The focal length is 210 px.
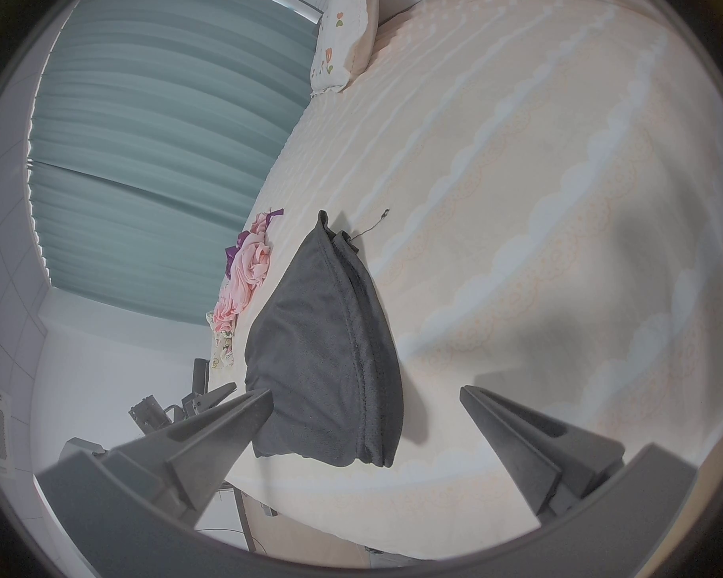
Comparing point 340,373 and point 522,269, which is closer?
point 522,269

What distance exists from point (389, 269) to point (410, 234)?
0.032m

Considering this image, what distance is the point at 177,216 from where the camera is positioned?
4.250 ft

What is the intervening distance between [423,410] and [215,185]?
1843 millimetres

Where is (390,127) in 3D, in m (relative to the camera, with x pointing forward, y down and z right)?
(0.211, -0.196, 0.035)

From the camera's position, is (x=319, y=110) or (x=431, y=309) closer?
(x=431, y=309)

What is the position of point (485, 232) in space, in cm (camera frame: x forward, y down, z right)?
(10.8, -3.3, 7.3)

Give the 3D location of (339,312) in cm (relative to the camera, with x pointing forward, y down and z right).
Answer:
(17.3, 2.0, -1.9)

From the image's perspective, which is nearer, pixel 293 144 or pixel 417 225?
pixel 417 225

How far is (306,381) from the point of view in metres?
0.181

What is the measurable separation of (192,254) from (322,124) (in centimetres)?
190.5

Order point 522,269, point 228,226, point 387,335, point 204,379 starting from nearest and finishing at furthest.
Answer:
point 522,269, point 387,335, point 228,226, point 204,379

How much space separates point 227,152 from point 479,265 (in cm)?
172.4

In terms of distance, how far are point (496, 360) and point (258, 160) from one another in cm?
172.9

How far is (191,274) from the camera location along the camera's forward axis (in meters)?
1.759

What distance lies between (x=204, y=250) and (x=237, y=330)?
1581 mm

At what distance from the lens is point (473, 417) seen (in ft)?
0.243

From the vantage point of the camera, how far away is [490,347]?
92 millimetres

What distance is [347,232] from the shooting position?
0.225m

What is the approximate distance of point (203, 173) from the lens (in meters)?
1.160

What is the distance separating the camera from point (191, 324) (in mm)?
2235

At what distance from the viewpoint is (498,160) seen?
0.106 meters

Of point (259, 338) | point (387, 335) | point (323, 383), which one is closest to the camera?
point (387, 335)
